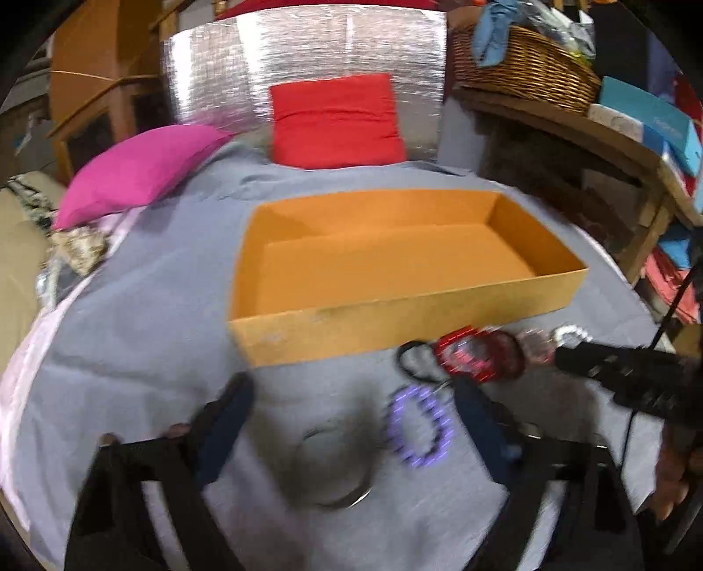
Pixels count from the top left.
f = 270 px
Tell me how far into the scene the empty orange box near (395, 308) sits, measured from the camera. ~7.8 inches
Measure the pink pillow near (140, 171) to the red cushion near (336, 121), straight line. ~22.8 inches
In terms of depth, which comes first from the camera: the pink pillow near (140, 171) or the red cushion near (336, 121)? The pink pillow
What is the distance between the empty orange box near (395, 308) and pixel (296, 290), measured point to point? ~5.2 inches
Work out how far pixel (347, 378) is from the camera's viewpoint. ~8.5 inches
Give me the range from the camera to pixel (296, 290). ~11.4 inches
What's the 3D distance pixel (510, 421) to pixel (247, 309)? ~8.5 inches
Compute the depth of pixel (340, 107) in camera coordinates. ~26.8 inches
